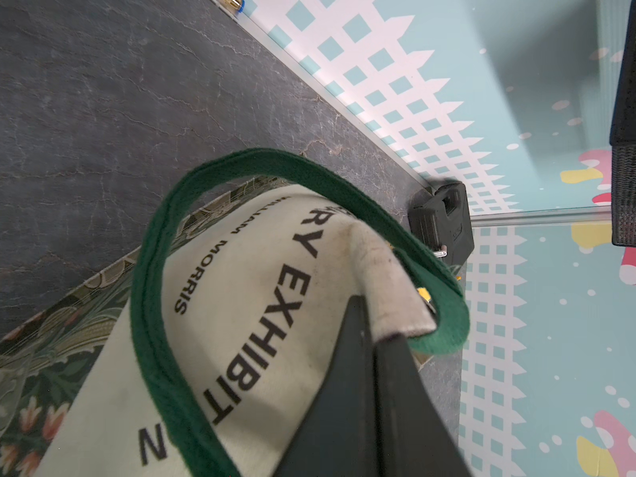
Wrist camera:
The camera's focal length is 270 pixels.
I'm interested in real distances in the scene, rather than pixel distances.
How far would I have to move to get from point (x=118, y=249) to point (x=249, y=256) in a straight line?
19.7 centimetres
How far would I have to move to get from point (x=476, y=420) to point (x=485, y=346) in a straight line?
19.9 centimetres
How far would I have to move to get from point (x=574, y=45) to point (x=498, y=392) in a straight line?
76.7 centimetres
